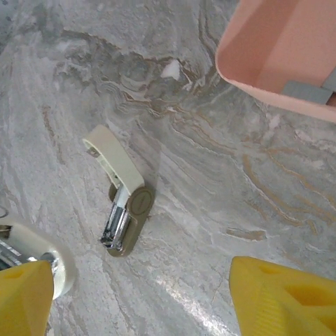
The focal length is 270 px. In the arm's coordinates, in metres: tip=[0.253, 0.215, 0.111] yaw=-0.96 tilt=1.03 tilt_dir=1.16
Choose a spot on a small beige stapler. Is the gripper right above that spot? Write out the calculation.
Small beige stapler: pixel (124, 206)
Spot straight below the gripper: (247, 271)
Error right in the picture ≈ -0.079 m
Error up in the picture ≈ 0.049 m
Picture right, in the arm's axes = (cos(yaw), sin(yaw)) = (cos(-0.96), sin(-0.96)) = (0.574, -0.819)
Picture up, in the arm's axes = (-sin(yaw), cos(yaw)) = (0.819, 0.574)
Move = error right × picture right + error up × picture up = -0.079 × (0.574, -0.819) + 0.049 × (0.819, 0.574) = (-0.005, 0.093) m
Target = tip + move = (0.253, 0.215) + (-0.005, 0.093) = (0.248, 0.308) m
Distance to move = √((-0.005)² + 0.093²) = 0.093 m
Lined up (within 0.02 m)? 0.093 ≥ 0.02, so no
